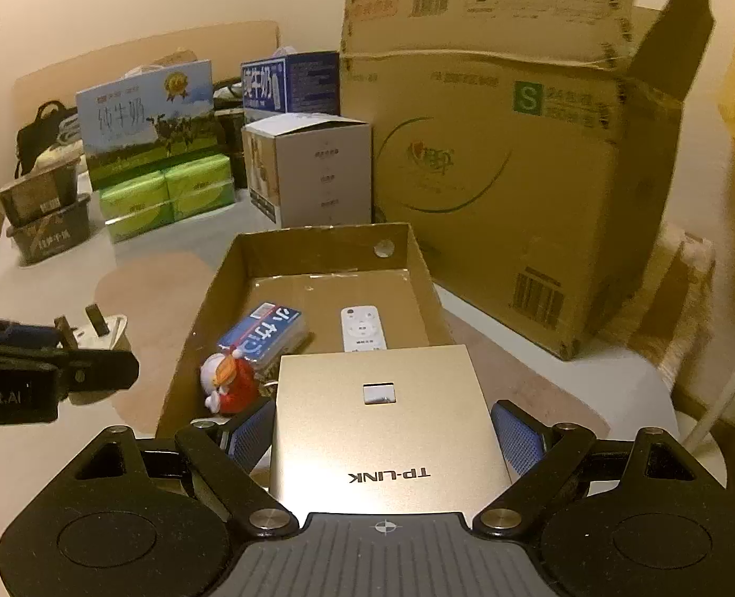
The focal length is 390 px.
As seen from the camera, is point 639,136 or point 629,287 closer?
point 639,136

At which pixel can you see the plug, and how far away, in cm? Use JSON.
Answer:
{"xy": [98, 330], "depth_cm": 16.2}

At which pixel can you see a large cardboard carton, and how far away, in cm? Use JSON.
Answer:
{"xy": [518, 155], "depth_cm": 31.5}

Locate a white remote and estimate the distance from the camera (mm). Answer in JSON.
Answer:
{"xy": [362, 327], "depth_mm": 385}

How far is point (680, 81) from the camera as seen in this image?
0.268m

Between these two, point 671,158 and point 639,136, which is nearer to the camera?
point 639,136

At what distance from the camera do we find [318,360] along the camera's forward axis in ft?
0.488

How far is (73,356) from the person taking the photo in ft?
0.385

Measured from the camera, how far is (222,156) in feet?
2.311

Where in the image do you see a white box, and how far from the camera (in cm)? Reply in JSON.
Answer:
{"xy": [311, 171], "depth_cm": 45.2}

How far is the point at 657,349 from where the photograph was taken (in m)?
0.353

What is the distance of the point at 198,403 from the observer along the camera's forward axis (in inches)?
11.45

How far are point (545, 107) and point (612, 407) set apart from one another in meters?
0.268

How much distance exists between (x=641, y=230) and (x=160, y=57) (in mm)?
1858

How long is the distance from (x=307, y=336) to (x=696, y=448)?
94.2 cm

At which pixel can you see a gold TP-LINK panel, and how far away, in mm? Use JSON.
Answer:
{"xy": [385, 420], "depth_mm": 127}

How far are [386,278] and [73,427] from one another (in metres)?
0.390

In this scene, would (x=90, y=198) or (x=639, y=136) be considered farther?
(x=90, y=198)

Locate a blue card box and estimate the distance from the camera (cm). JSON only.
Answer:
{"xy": [261, 333], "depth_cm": 35.1}

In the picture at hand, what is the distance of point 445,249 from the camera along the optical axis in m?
0.439

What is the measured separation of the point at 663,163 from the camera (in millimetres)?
333

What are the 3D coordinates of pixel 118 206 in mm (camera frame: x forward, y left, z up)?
(587, 440, 166)

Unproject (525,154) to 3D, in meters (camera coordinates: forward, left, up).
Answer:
(0.309, -0.136, 0.126)
